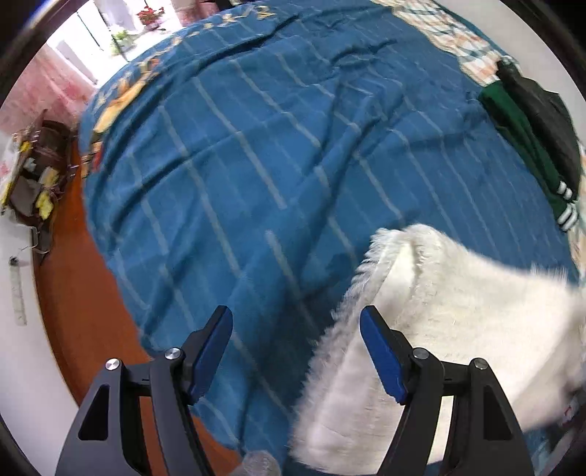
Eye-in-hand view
Point to a white garment. It may not be in the frame, in which case answer "unknown".
column 457, row 293
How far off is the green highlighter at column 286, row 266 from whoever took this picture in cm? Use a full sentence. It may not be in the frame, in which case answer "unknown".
unknown
depth of the blue bedspread at column 256, row 154
(Unit: cm) Use a full sentence. It may not be in the frame, in which case answer "unknown".
The photo places the blue bedspread at column 256, row 154 at a depth of 26.0 cm.
What's the camera's distance to point column 157, row 138 in cm? Use a full sentence.
Point column 157, row 138 has a depth from the camera of 25.4 cm.
For this image, determine the depth of point column 466, row 292. (Unit: cm) Use a full sentence.
The distance from the camera to point column 466, row 292 is 21.7 cm.
